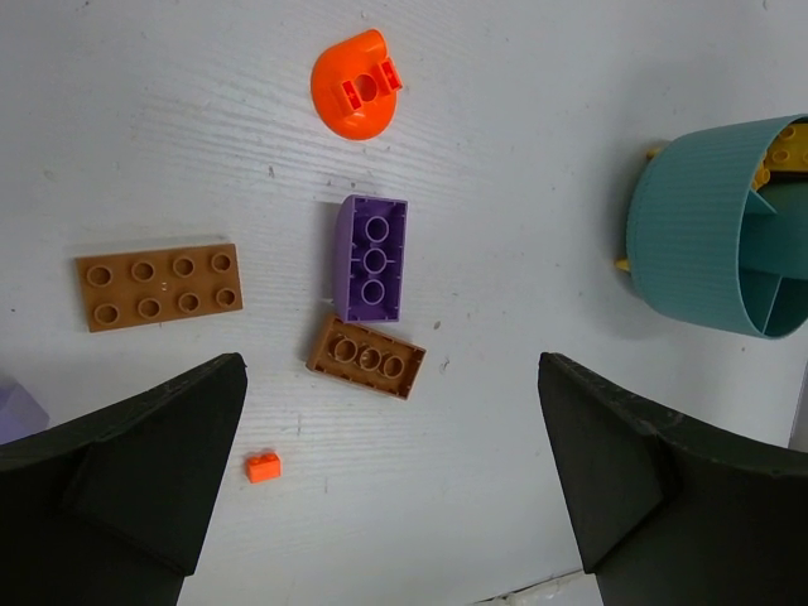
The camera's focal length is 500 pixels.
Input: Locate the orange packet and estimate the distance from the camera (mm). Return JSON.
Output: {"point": null, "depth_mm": null}
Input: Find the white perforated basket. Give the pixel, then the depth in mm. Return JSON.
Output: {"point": null, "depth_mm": null}
